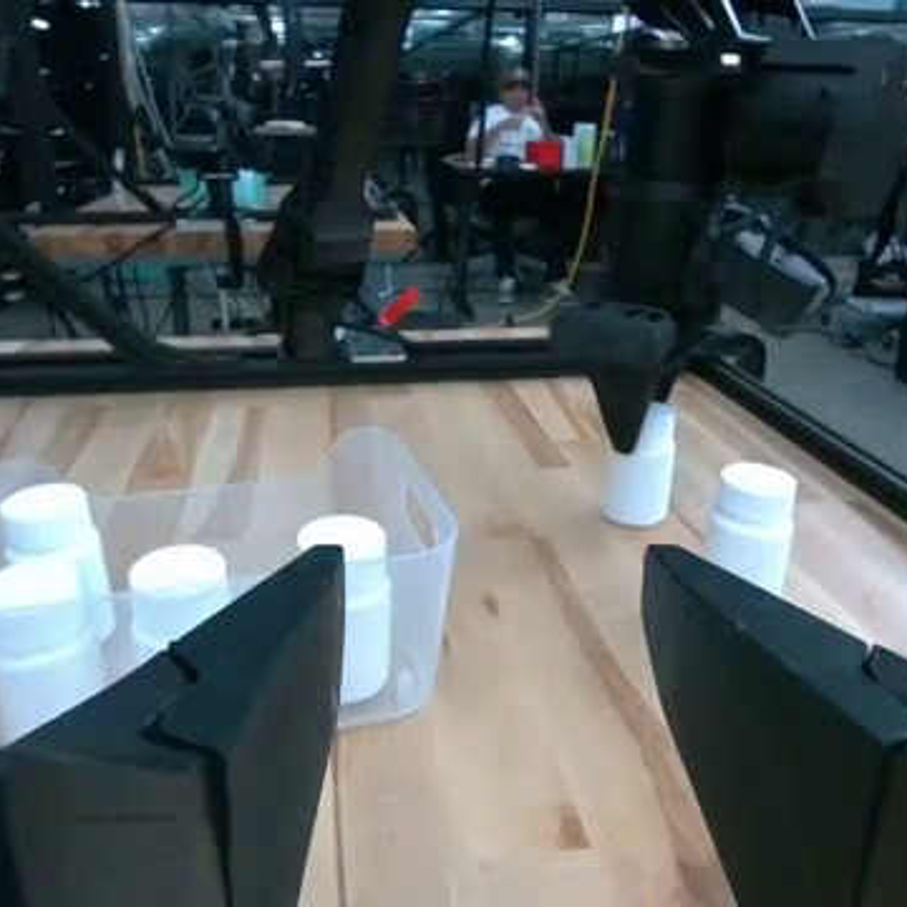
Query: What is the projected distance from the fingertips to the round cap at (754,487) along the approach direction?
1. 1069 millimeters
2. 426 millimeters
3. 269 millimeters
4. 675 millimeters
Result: 3
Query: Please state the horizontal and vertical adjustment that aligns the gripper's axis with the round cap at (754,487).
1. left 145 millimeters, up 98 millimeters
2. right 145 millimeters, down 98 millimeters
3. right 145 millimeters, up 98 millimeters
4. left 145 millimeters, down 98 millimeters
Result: 2
